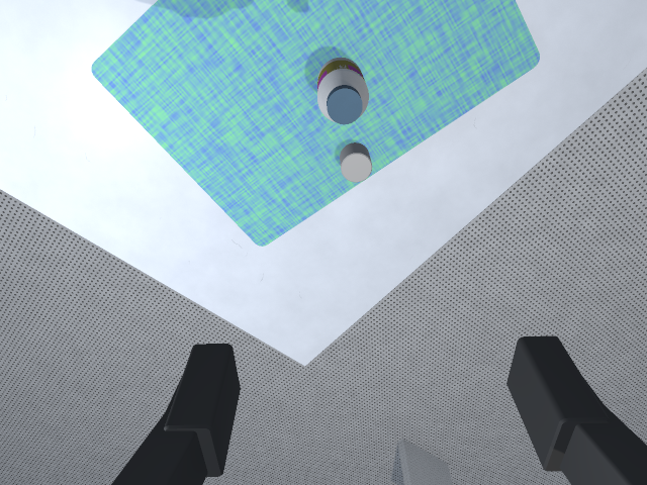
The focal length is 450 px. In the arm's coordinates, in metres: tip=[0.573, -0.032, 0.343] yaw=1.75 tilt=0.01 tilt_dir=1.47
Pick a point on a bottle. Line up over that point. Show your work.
Bottle: at (342, 91)
Spot straight below the gripper: (337, 99)
Gap right in the picture ≈ 0.004 m
Gap up in the picture ≈ 0.006 m
Picture right, in the arm's axes = (cos(yaw), sin(yaw)) = (cos(1.75), sin(1.75)) = (-0.178, 0.984)
Picture up, in the arm's axes = (-sin(yaw), cos(yaw)) = (-0.984, -0.178)
Move = gap right × picture right + gap up × picture up = 0.004 × (-0.178, 0.984) + 0.006 × (-0.984, -0.178) = (-0.007, 0.003) m
Goal = tip + move = (0.573, -0.032) + (-0.007, 0.003) = (0.566, -0.029) m
Length of the move = √((-0.007)² + 0.003²) = 0.008 m
Lined up to begin with (within 0.02 m)? 0.008 < 0.02, so yes
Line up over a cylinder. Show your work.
Cylinder: at (355, 162)
Spot straight below the gripper: (337, 99)
Gap right in the picture ≈ 0.019 m
Gap up in the picture ≈ -0.082 m
Picture right, in the arm's axes = (cos(yaw), sin(yaw)) = (cos(1.75), sin(1.75)) = (-0.178, 0.984)
Picture up, in the arm's axes = (-sin(yaw), cos(yaw)) = (-0.984, -0.178)
Move = gap right × picture right + gap up × picture up = 0.019 × (-0.178, 0.984) + (-0.082) × (-0.984, -0.178) = (0.077, 0.033) m
Goal = tip + move = (0.573, -0.032) + (0.077, 0.033) = (0.650, 0.001) m
Length of the move = √(0.077² + 0.033²) = 0.084 m
Lined up to begin with (within 0.02 m)? 0.084 ≥ 0.02, so no
